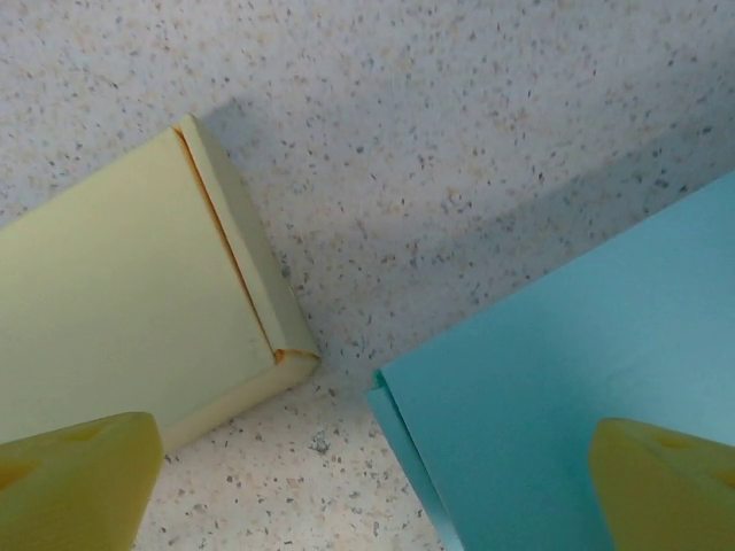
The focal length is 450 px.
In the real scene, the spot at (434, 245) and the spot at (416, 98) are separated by 7 cm, point to point.
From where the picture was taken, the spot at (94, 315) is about 16 cm away.
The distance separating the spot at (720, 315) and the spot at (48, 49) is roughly 33 cm.
